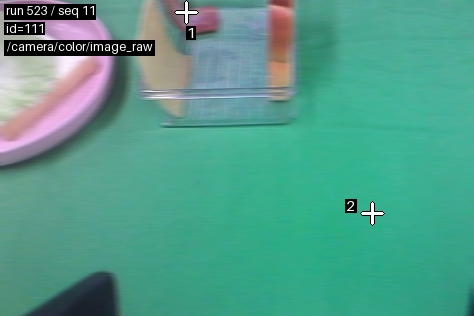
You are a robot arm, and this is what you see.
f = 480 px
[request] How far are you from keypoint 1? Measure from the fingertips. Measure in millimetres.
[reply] 439
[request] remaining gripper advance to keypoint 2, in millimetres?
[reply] 240
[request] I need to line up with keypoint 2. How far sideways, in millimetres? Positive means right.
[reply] 65
